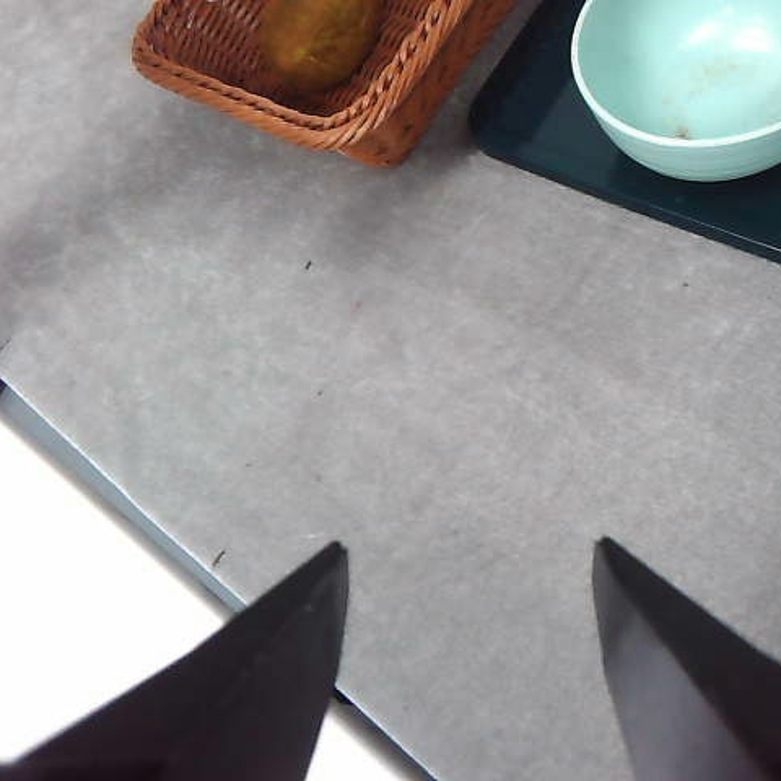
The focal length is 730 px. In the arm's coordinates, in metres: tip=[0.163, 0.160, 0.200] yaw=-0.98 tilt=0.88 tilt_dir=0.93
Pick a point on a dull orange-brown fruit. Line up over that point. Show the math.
Dull orange-brown fruit: at (314, 41)
Spot straight below the gripper: (644, 664)
Gap right in the image: about -0.133 m
Gap up in the image: about 0.303 m
Image right, in the arm's axes = (cos(yaw), sin(yaw)) = (cos(-0.98), sin(-0.98)) = (0.557, -0.830)
Image up, in the arm's axes = (-sin(yaw), cos(yaw)) = (0.830, 0.557)
Move = gap right * image right + gap up * image up = -0.133 * (0.557, -0.830) + 0.303 * (0.830, 0.557) = (0.177, 0.279) m
Goal = tip + move = (0.163, 0.160) + (0.177, 0.279) = (0.340, 0.439) m
Length of the move = sqrt(0.177^2 + 0.279^2) = 0.330 m
Already lined up (within 0.02 m)? 0.330 >= 0.02, so no
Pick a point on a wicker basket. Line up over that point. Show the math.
Wicker basket: at (196, 47)
Spot straight below the gripper: (644, 664)
Gap right in the image: about -0.221 m
Gap up in the image: about 0.341 m
Image right, in the arm's axes = (cos(yaw), sin(yaw)) = (cos(-0.98), sin(-0.98)) = (0.557, -0.830)
Image up, in the arm's axes = (-sin(yaw), cos(yaw)) = (0.830, 0.557)
Move = gap right * image right + gap up * image up = -0.221 * (0.557, -0.830) + 0.341 * (0.830, 0.557) = (0.160, 0.373) m
Goal = tip + move = (0.163, 0.160) + (0.160, 0.373) = (0.323, 0.533) m
Length of the move = sqrt(0.160^2 + 0.373^2) = 0.406 m
Already lined up (within 0.02 m)? 0.406 >= 0.02, so no
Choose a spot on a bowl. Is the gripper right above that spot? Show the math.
Bowl: at (711, 90)
Spot straight below the gripper: (644, 664)
Gap right in the image: about 0.057 m
Gap up in the image: about 0.253 m
Image right, in the arm's axes = (cos(yaw), sin(yaw)) = (cos(-0.98), sin(-0.98)) = (0.557, -0.830)
Image up, in the arm's axes = (-sin(yaw), cos(yaw)) = (0.830, 0.557)
Move = gap right * image right + gap up * image up = 0.057 * (0.557, -0.830) + 0.253 * (0.830, 0.557) = (0.242, 0.094) m
Goal = tip + move = (0.163, 0.160) + (0.242, 0.094) = (0.405, 0.254) m
Length of the move = sqrt(0.242^2 + 0.094^2) = 0.260 m
Lined up (within 0.02 m)? 0.260 >= 0.02, so no
